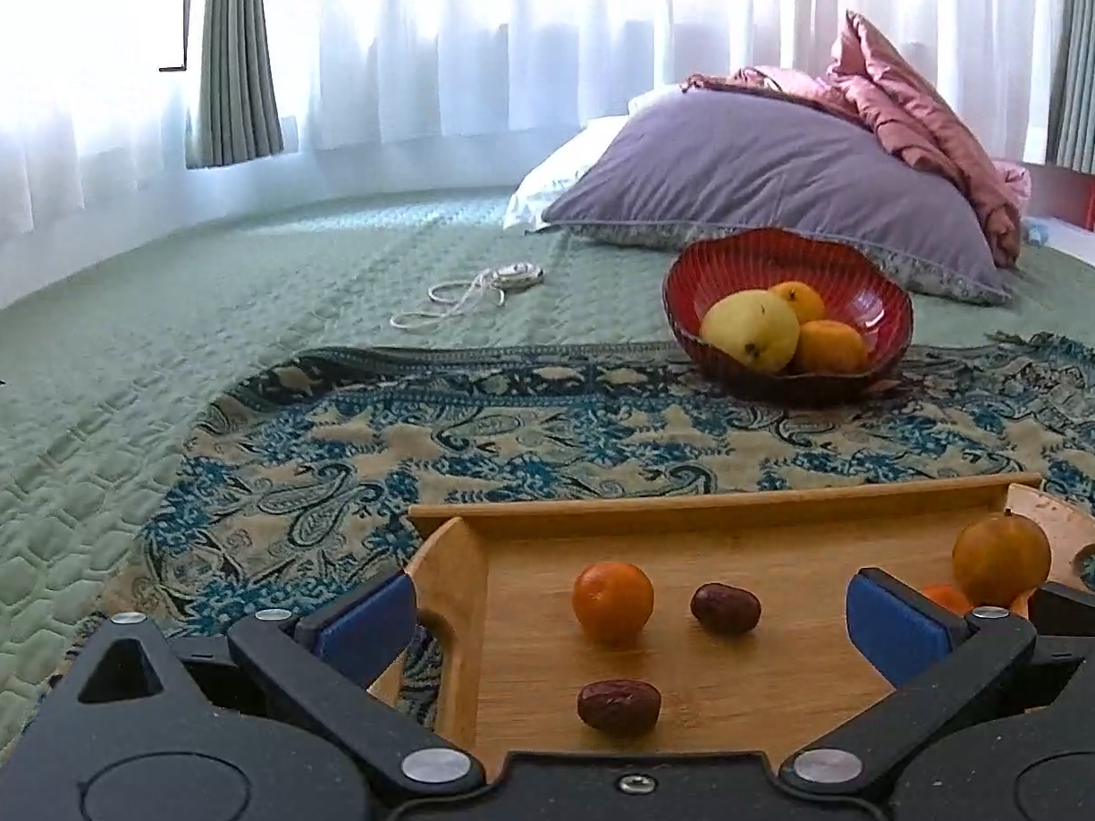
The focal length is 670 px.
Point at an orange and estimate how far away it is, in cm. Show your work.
Location: (611, 596)
Endpoints: (572, 602), (653, 602)
Span in pixels = 653 - 572 = 81 px
Actual span ≈ 3.4 cm
Distance = focal length * actual span / span in pixels = 670 * 3.4 / 81 = 28.1 cm
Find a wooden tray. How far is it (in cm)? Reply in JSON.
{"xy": [492, 571], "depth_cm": 31.7}
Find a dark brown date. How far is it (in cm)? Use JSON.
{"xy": [611, 705], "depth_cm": 22.8}
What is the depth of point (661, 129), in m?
0.979
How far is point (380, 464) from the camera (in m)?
0.405
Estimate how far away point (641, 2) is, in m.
1.359
